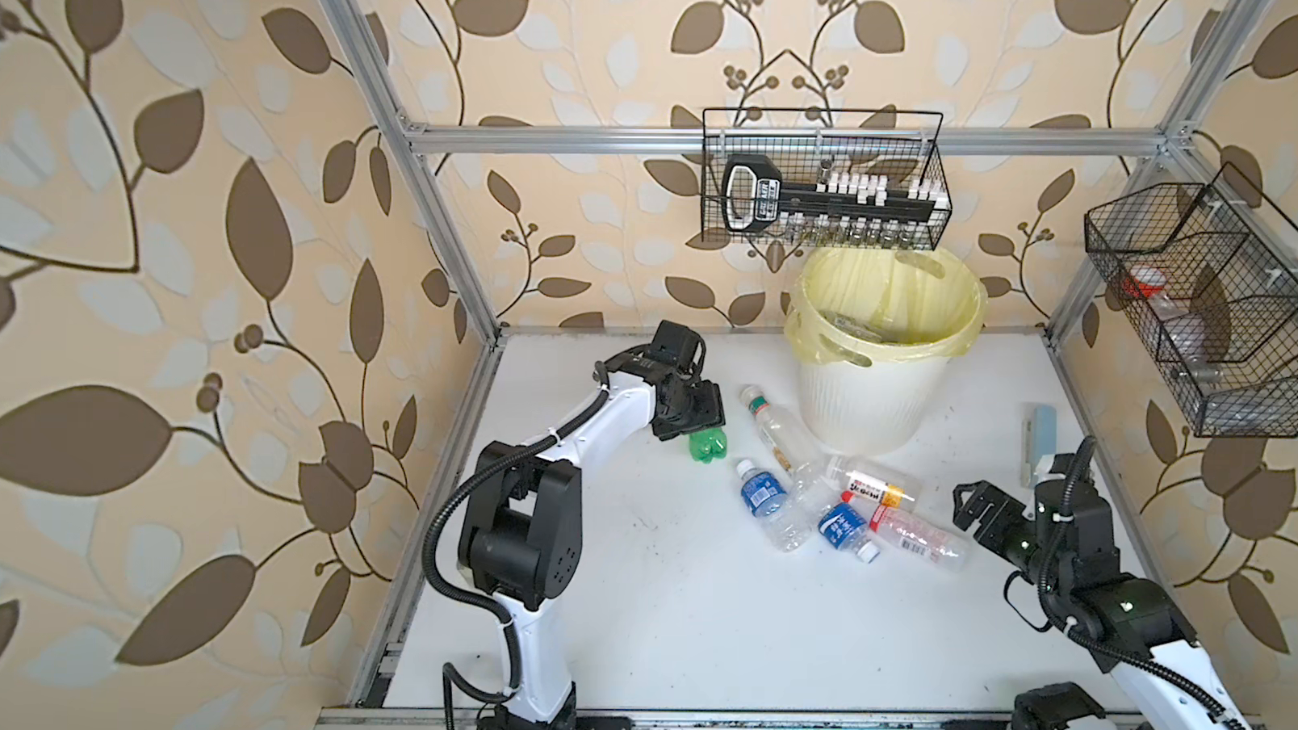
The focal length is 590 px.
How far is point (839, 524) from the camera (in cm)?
89.2
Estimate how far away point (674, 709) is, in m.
0.79
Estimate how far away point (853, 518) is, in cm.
89.6
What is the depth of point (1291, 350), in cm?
69.7
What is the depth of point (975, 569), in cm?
89.1
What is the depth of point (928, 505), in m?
0.97
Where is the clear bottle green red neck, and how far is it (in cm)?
(798, 454), 103.5 cm
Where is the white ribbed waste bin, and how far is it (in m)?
(889, 407), 0.911 m
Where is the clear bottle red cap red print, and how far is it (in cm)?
(915, 536), 88.1 cm
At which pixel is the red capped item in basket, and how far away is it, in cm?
(1144, 281), 81.6 cm
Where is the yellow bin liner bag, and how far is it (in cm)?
(881, 305), 105.3 cm
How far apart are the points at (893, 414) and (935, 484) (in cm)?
16.2
